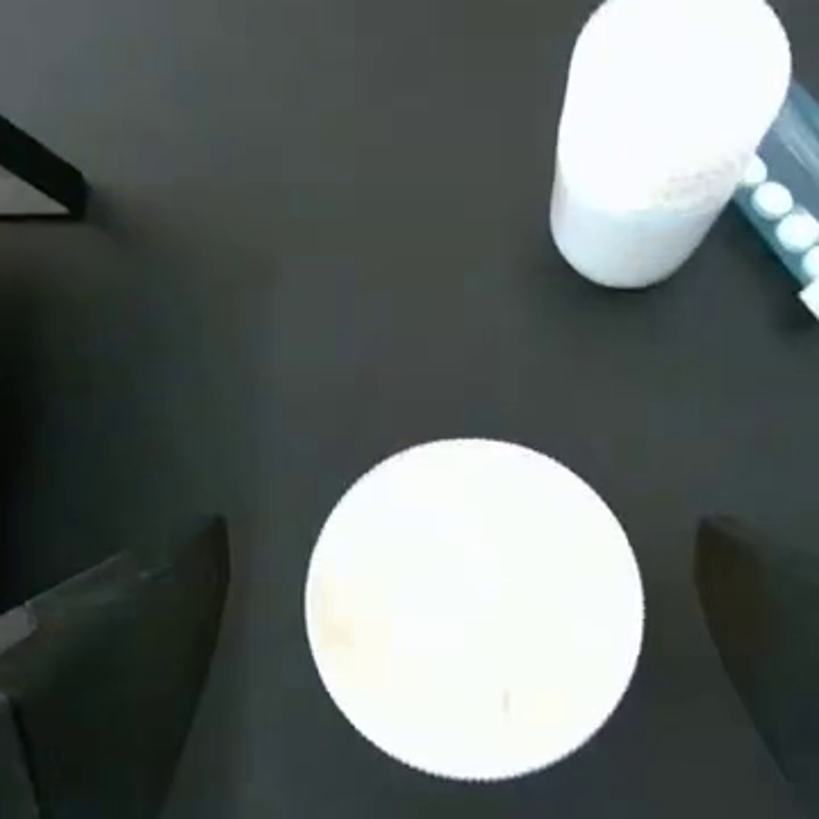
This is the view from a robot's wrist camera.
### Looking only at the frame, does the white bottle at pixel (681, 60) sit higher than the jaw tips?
yes

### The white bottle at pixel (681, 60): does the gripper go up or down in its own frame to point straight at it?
up

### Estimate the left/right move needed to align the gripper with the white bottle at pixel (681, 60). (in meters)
0.033 to the right

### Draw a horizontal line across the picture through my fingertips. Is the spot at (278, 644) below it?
yes

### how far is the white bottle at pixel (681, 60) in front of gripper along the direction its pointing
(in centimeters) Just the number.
2.7

